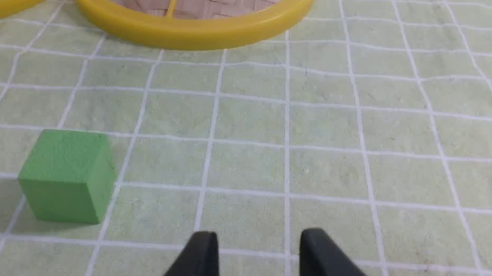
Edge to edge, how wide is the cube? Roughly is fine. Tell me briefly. Probably around 5 centimeters.
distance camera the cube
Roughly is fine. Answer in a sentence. Its depth is about 23 centimeters.
